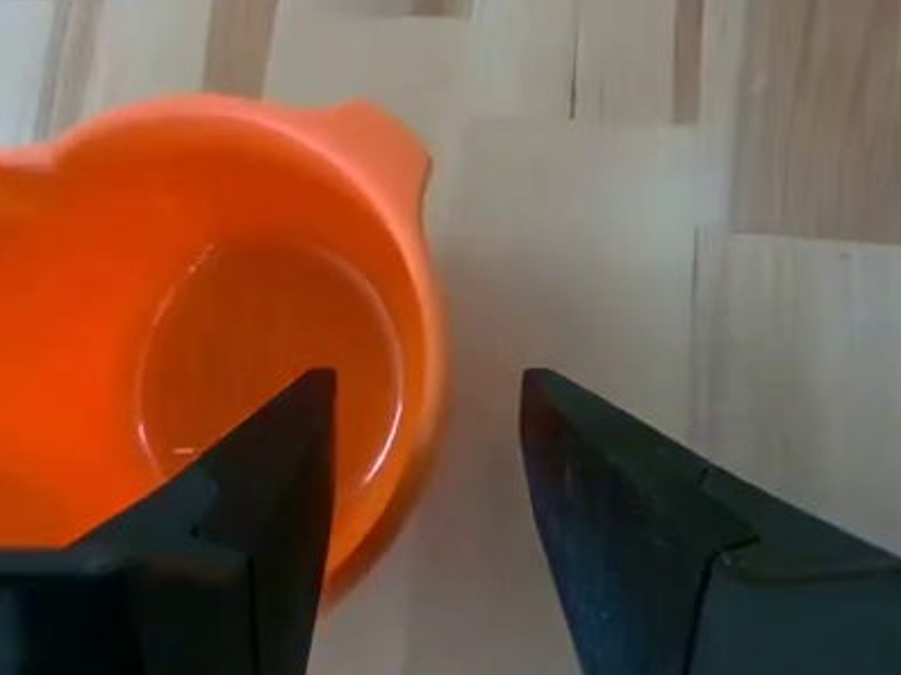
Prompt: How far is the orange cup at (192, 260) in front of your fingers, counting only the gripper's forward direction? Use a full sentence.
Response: The axial distance from the jaws to the orange cup at (192, 260) is 4.3cm.

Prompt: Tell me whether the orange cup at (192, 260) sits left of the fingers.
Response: yes

